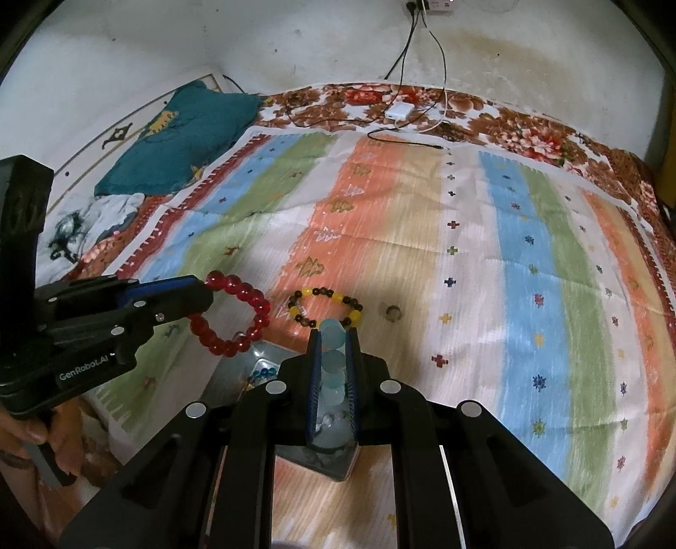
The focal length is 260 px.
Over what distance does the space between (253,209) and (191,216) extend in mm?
151

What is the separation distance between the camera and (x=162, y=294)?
0.117 meters

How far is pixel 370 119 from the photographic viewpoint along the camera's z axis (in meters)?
0.701

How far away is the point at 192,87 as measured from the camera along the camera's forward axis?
0.740 m

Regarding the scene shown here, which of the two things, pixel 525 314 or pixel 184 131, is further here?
pixel 184 131

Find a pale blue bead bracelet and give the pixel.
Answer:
(333,359)

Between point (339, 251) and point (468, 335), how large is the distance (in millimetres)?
209

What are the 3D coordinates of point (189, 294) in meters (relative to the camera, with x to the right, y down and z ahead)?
(-0.084, 0.010, 0.131)

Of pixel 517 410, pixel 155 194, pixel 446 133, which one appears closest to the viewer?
pixel 517 410

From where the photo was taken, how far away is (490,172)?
1.586ft

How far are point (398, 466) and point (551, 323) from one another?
1.132 feet

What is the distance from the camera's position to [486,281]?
0.310 m

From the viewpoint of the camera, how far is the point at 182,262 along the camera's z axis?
0.394 meters

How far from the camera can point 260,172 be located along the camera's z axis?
554 mm

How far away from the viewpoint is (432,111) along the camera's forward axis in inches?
26.97

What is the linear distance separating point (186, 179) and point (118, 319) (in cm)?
61.0

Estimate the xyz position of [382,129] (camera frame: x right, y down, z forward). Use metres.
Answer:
(0.130, -0.418, 0.647)

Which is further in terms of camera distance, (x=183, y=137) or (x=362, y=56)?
(x=362, y=56)
